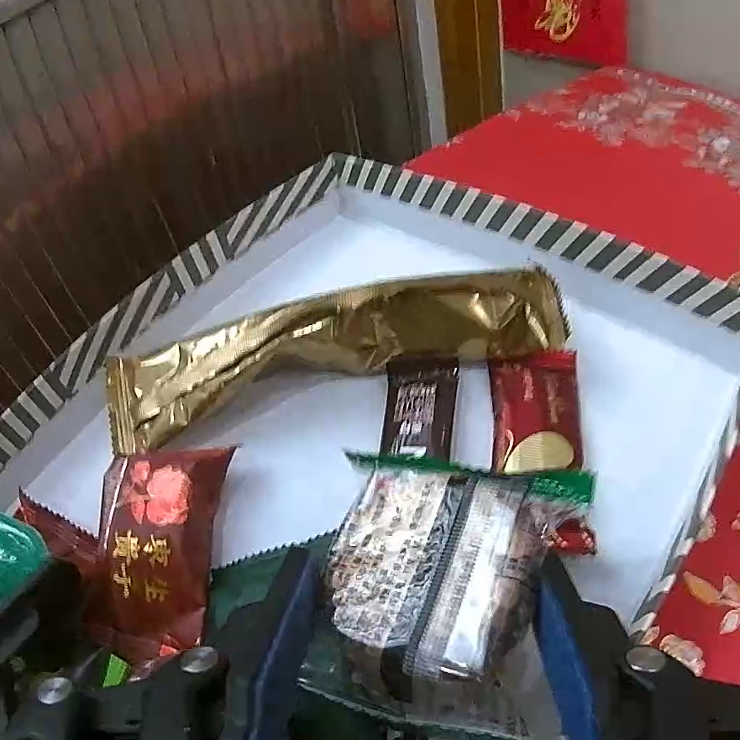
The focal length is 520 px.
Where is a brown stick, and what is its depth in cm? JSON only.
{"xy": [420, 402], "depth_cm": 17.5}
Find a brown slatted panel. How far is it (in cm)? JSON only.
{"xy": [8, 192], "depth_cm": 26.6}
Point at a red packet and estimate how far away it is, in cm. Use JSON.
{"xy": [160, 530], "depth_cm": 14.3}
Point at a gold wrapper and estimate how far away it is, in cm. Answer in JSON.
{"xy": [328, 352], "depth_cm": 18.2}
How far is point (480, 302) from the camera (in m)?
0.17
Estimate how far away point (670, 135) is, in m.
0.33
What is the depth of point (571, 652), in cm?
7.9
